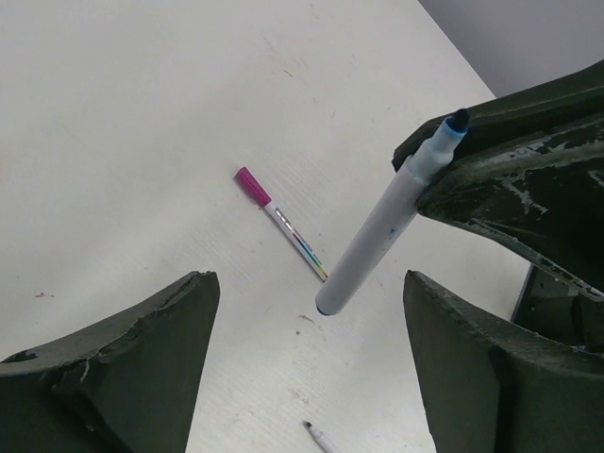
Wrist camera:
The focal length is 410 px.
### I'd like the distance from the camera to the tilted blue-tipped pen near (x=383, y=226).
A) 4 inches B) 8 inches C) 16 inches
A)

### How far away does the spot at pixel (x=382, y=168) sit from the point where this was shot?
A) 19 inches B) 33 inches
A)

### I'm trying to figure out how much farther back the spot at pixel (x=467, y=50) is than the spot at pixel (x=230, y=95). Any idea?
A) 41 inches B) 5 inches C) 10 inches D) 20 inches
C)

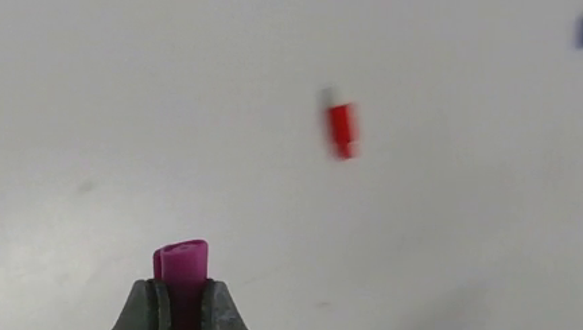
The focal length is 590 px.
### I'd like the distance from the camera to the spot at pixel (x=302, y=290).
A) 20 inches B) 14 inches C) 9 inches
B)

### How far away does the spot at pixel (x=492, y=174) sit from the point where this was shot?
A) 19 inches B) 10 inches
A)

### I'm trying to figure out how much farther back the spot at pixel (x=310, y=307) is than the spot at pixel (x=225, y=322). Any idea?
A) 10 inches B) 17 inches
A)

